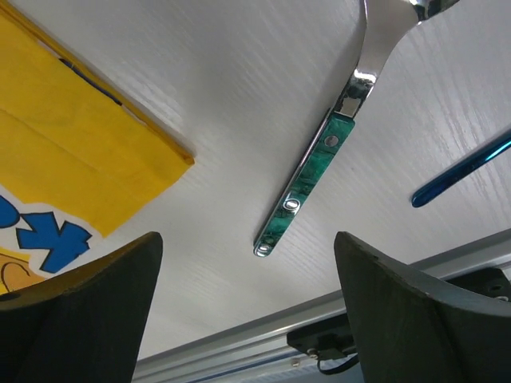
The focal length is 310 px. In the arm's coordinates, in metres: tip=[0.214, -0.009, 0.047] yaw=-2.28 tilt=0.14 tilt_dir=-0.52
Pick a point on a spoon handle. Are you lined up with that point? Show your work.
Spoon handle: pixel (501, 144)
Going straight down, the gripper lands at: (250, 186)
Error right in the image ≈ 0.126 m
Error up in the image ≈ 0.032 m
Image right, in the arm's axes = (cos(yaw), sin(yaw)) = (cos(-2.28), sin(-2.28)) = (-0.651, -0.759)
Image up, in the arm's axes = (-sin(yaw), cos(yaw)) = (0.759, -0.651)
Move = error right * image right + error up * image up = 0.126 * (-0.651, -0.759) + 0.032 * (0.759, -0.651) = (-0.058, -0.116) m
Target = tip + move = (0.214, -0.009) + (-0.058, -0.116) = (0.156, -0.125) m
Length of the move = sqrt((-0.058)^2 + (-0.116)^2) = 0.130 m
Lined up (within 0.02 m)? 0.130 >= 0.02, so no
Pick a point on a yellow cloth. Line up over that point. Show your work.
Yellow cloth: pixel (78, 159)
Going straight down, the gripper lands at: (250, 186)
Error right in the image ≈ -0.089 m
Error up in the image ≈ 0.020 m
Image right, in the arm's axes = (cos(yaw), sin(yaw)) = (cos(-2.28), sin(-2.28)) = (-0.651, -0.759)
Image up, in the arm's axes = (-sin(yaw), cos(yaw)) = (0.759, -0.651)
Move = error right * image right + error up * image up = -0.089 * (-0.651, -0.759) + 0.020 * (0.759, -0.651) = (0.073, 0.055) m
Target = tip + move = (0.214, -0.009) + (0.073, 0.055) = (0.287, 0.046) m
Length of the move = sqrt(0.073^2 + 0.055^2) = 0.091 m
Lined up before moving (within 0.02 m)? 0.091 >= 0.02, so no
